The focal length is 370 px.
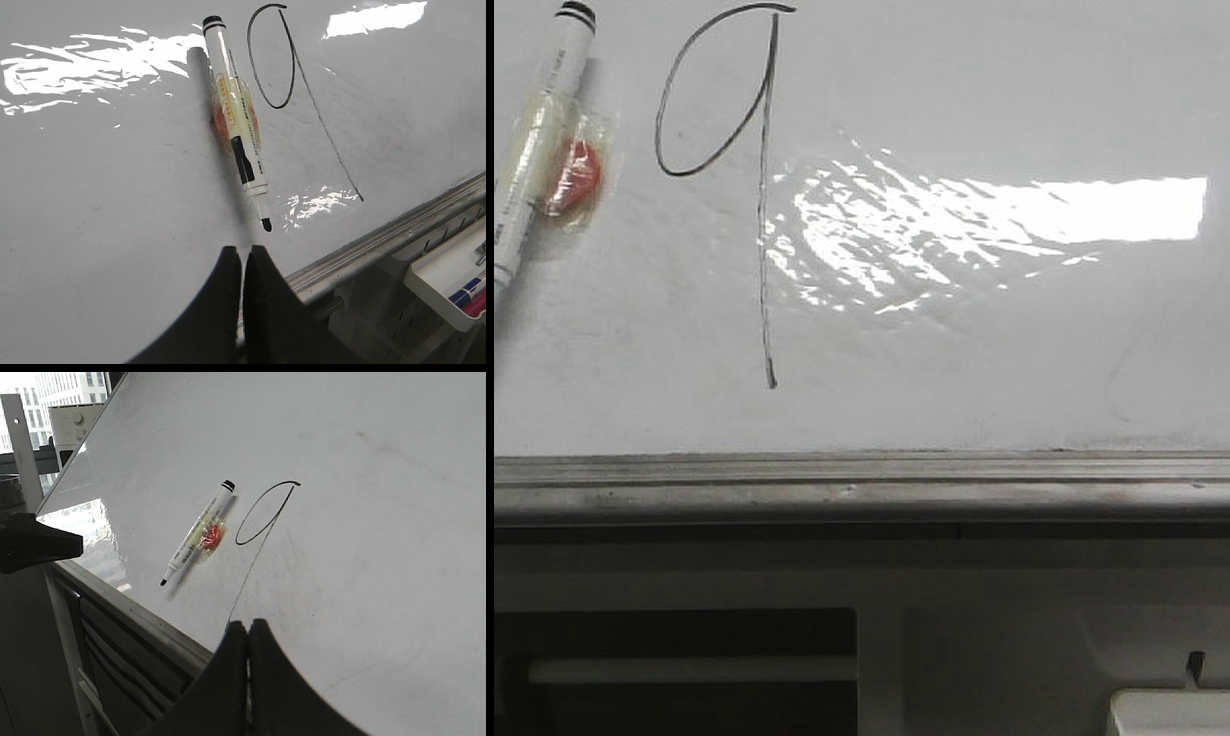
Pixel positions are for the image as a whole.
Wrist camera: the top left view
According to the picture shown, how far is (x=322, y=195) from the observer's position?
0.837ft

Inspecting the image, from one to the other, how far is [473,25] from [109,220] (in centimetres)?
41.6

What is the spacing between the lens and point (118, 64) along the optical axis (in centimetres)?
21.8

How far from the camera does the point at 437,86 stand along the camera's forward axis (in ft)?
1.153

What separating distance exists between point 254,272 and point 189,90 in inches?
6.31

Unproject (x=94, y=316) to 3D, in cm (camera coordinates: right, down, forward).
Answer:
(-7.2, 7.2, 18.2)

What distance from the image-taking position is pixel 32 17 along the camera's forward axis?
20.5cm

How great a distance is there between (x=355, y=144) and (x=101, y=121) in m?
0.178

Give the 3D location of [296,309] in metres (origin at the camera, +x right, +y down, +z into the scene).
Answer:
(0.011, 0.030, 0.079)

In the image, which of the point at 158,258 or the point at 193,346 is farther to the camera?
the point at 158,258

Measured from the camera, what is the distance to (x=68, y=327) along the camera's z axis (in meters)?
0.177

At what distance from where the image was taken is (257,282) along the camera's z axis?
89 mm

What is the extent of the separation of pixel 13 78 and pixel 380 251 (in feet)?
0.813

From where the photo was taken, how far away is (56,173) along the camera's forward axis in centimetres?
19.1

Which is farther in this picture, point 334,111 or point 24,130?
point 334,111

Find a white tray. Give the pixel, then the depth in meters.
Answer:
[436, 276], 0.453 meters

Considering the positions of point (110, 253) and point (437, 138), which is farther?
point (437, 138)

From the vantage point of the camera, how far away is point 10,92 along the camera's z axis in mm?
191
